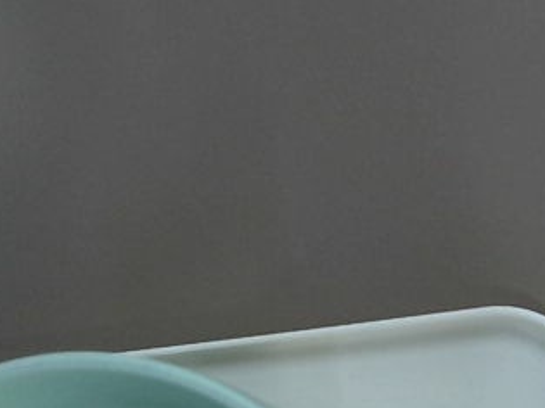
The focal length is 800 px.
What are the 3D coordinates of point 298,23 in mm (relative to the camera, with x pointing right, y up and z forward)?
(10, 67, 306)

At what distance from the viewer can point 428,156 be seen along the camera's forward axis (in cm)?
28.7

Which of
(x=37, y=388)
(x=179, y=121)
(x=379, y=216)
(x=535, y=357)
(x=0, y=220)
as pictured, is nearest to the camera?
(x=37, y=388)

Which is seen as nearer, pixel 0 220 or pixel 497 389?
pixel 497 389

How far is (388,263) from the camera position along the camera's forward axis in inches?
11.34

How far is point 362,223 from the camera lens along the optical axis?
292 millimetres

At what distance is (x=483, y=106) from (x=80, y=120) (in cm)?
15.8

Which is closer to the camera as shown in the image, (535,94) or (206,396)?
(206,396)

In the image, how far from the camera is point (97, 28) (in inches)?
13.05

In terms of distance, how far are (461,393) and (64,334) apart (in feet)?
0.52

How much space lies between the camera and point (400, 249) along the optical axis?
287 millimetres

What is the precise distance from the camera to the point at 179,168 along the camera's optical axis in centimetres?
31.6

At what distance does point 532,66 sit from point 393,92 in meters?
0.05

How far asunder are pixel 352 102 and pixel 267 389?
0.365ft

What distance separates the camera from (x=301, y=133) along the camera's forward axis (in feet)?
0.99

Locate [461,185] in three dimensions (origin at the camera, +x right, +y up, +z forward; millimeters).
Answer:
(67, 7, 282)

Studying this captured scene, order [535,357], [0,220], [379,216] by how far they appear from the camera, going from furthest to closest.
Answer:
[0,220] > [379,216] > [535,357]

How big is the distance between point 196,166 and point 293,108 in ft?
0.14

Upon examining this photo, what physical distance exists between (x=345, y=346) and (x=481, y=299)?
0.05 m

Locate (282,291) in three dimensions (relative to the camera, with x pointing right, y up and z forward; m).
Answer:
(0.004, -0.033, 0.300)

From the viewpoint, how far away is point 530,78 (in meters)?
0.28

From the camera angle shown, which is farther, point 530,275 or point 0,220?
point 0,220

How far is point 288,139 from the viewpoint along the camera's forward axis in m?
0.30
